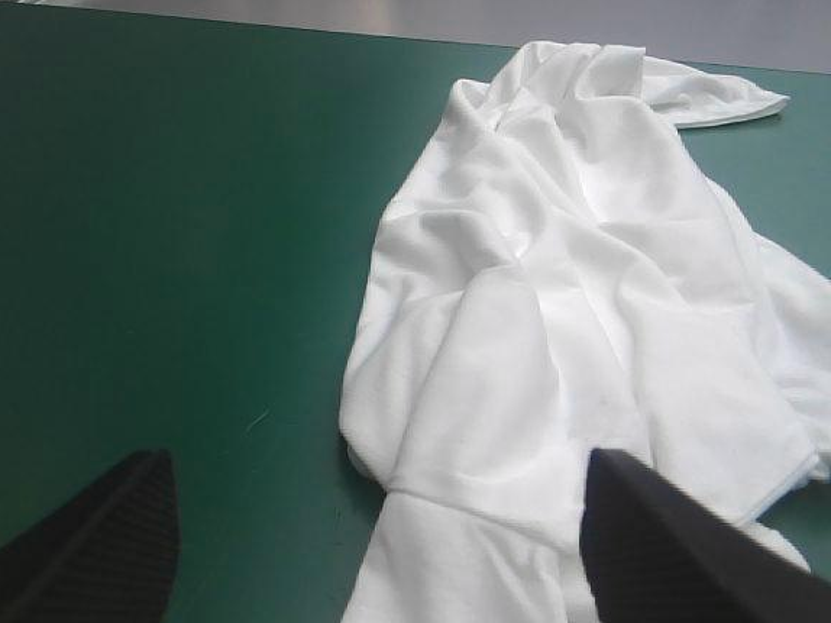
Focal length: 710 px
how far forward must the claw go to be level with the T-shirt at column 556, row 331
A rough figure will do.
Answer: 7 inches
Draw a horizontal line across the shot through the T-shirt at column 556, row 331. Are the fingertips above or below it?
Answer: Below
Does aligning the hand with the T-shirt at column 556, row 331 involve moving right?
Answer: Yes
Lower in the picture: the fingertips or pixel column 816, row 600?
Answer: Pixel column 816, row 600
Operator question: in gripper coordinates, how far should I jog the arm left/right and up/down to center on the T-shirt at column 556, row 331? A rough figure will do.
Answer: Right 3 inches, down 2 inches
